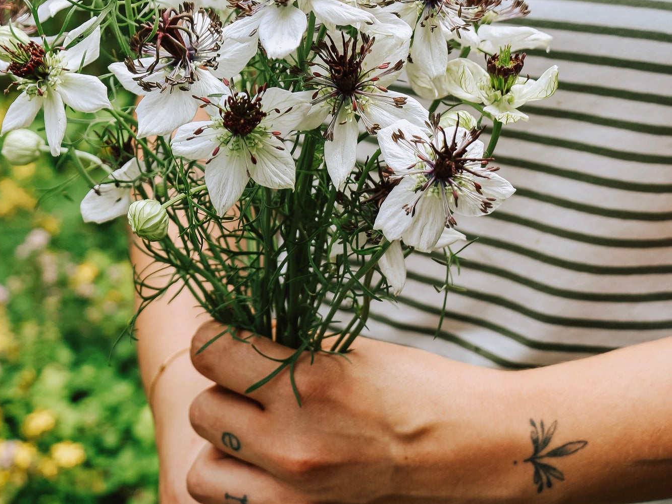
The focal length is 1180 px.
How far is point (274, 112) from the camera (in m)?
0.414
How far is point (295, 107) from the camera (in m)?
0.413
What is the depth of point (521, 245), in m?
0.607
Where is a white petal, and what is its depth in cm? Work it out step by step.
Pixel: (342, 147)
Edges: (336, 187), (347, 108)
Apparent size = sqrt((347 - 336)^2 + (187 - 108)^2) = 80 px
Physical size ≈ 2.8 cm
Distance = focal length * physical size / apparent size = 1180 * 2.8 / 80 = 41.3 cm
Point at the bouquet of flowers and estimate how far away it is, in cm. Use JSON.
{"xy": [266, 91], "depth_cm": 41.1}
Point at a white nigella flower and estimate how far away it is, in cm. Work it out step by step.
Pixel: (358, 95)
Edges: (333, 183), (374, 38)
Apparent size = sqrt((374 - 333)^2 + (183 - 38)^2) = 151 px
Physical size ≈ 5.4 cm
Distance = focal length * physical size / apparent size = 1180 * 5.4 / 151 = 42.2 cm
